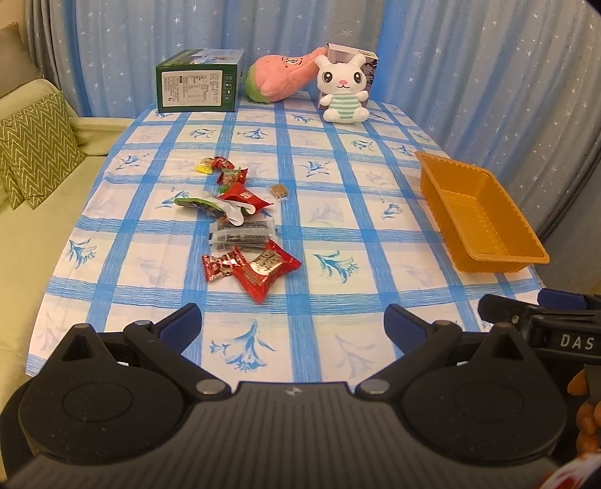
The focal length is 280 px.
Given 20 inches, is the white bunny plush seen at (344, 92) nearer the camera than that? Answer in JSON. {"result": false}
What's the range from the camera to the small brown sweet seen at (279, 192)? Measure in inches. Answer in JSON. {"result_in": 16.9}
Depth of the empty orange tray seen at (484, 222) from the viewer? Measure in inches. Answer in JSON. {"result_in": 18.9}
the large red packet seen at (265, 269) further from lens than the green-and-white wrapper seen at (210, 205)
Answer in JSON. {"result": false}
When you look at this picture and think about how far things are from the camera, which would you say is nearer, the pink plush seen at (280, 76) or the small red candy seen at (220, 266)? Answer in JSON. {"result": "small red candy"}
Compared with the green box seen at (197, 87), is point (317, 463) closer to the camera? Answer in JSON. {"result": true}
